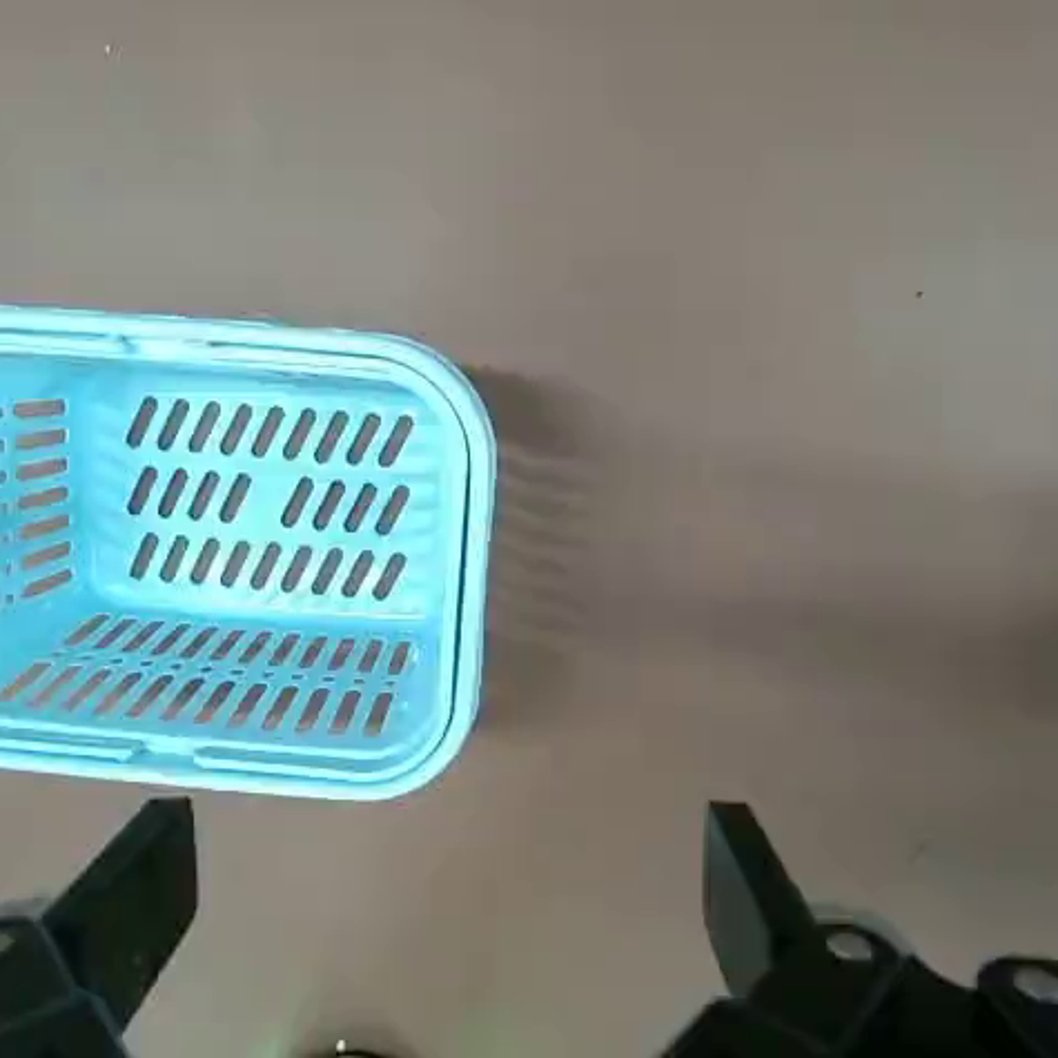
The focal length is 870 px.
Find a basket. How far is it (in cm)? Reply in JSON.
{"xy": [455, 435], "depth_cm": 40.4}
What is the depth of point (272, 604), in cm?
60.9
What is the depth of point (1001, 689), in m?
0.60
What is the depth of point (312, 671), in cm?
54.1
